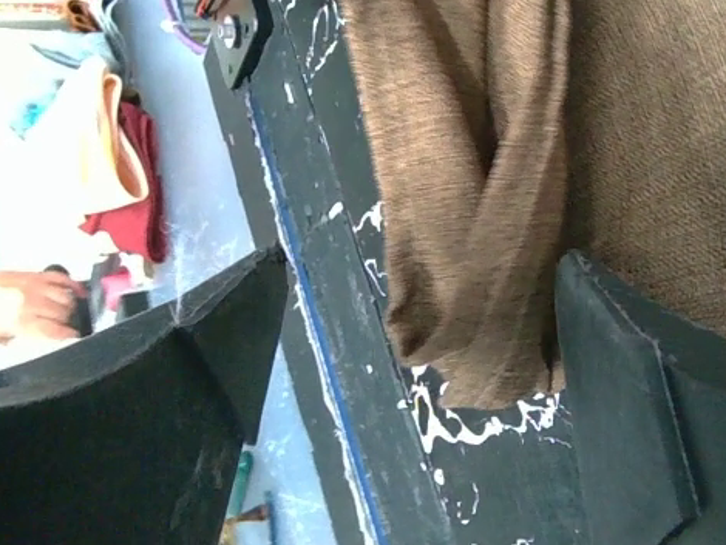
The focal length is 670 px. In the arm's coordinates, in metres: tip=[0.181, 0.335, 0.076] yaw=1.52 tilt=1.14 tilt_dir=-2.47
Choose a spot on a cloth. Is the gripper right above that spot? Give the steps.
Cloth: at (725, 22)
Going straight down, the gripper lands at: (489, 249)
Offset right in the picture ≈ 0.041 m
Offset up in the picture ≈ 0.051 m
Picture right, in the arm's axes = (cos(yaw), sin(yaw)) = (cos(1.52), sin(1.52)) = (0.051, 0.999)
Picture up, in the arm's axes = (-sin(yaw), cos(yaw)) = (-0.999, 0.051)
Move = offset right × picture right + offset up × picture up = 0.041 × (0.051, 0.999) + 0.051 × (-0.999, 0.051) = (-0.049, 0.044) m
Goal = tip + move = (0.181, 0.335) + (-0.049, 0.044) = (0.132, 0.379) m
Distance to move = √((-0.049)² + 0.044²) = 0.066 m
Lined up (within 0.02 m)? 0.066 ≥ 0.02, so no
